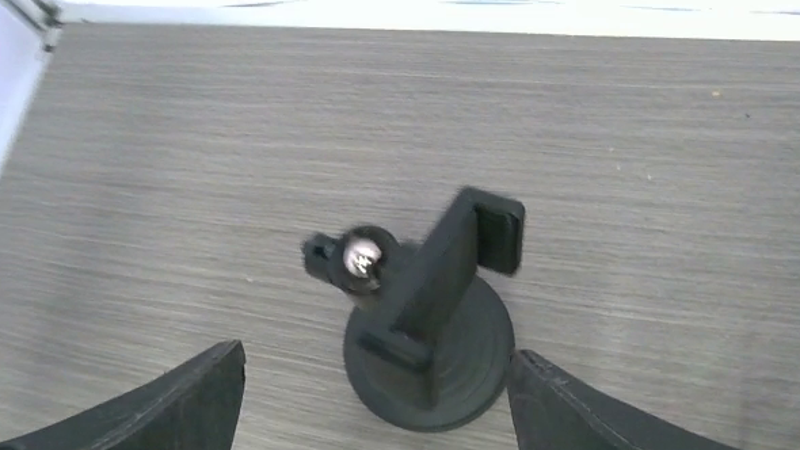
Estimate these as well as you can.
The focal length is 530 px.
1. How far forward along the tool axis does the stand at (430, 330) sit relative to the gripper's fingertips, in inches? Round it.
approximately 1 inch
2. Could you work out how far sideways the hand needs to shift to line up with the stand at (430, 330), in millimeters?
right by 19 millimeters
